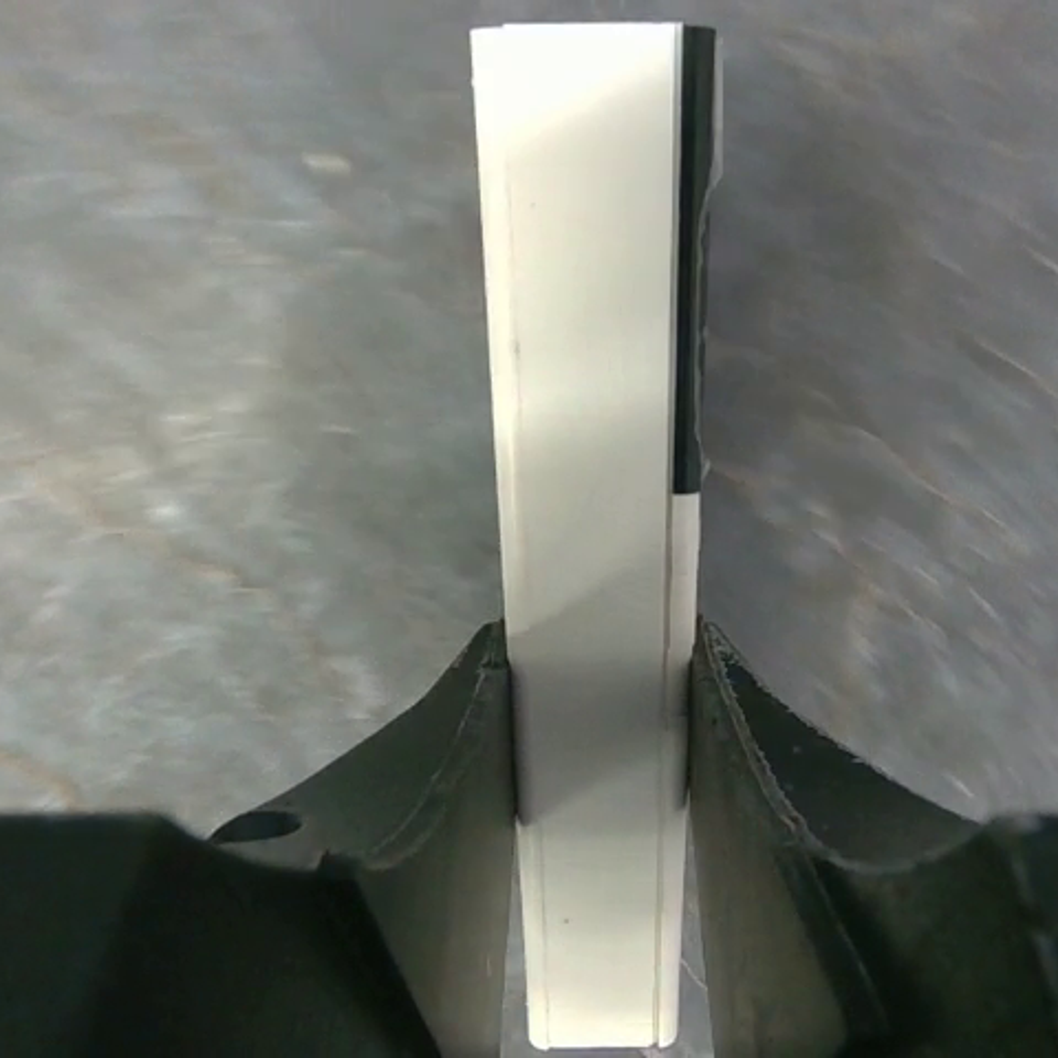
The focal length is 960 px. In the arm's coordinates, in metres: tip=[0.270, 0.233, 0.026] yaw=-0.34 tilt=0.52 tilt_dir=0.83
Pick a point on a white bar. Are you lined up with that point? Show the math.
White bar: at (574, 82)
Where the gripper would land: (603, 641)
Offset right in the picture ~ -0.006 m
Offset up in the picture ~ 0.078 m
Picture right, in the arm's axes = (cos(yaw), sin(yaw)) = (cos(-0.34), sin(-0.34)) = (0.943, -0.333)
Picture up, in the arm's axes = (-sin(yaw), cos(yaw)) = (0.333, 0.943)
Move = offset right * picture right + offset up * picture up = -0.006 * (0.943, -0.333) + 0.078 * (0.333, 0.943) = (0.020, 0.076) m
New position = tip + move = (0.270, 0.233) + (0.020, 0.076) = (0.290, 0.309) m
Distance to move = sqrt(0.020**2 + 0.076**2) = 0.079 m
Lined up (within 0.02 m)? 0.079 >= 0.02, so no
